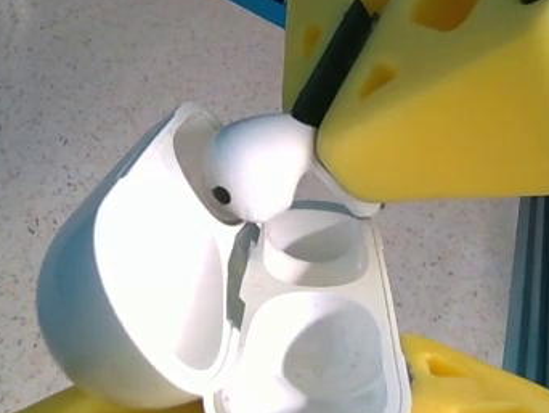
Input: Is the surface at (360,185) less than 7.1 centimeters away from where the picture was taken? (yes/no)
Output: No
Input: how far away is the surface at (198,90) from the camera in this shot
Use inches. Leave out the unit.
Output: 21.9
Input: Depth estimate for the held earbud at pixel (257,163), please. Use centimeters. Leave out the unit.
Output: 8.7
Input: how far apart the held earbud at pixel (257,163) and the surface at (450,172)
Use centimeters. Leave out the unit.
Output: 2.7
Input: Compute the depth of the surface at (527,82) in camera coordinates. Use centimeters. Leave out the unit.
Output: 7.0
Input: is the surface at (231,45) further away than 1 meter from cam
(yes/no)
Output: No
